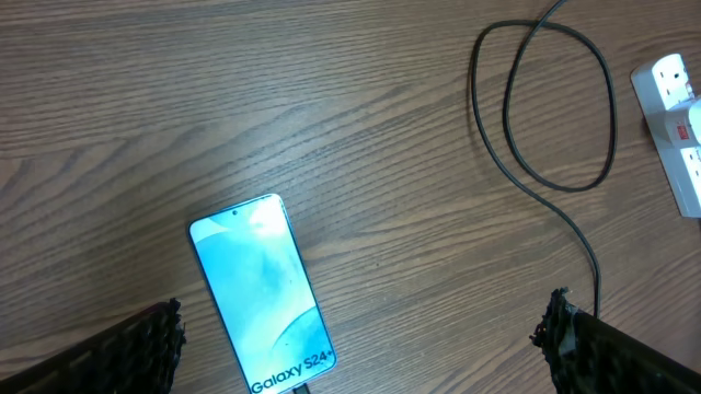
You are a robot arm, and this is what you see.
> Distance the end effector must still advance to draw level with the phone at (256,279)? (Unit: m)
0.15 m.
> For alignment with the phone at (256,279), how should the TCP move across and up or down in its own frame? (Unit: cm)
7 cm to the left, then 11 cm down.
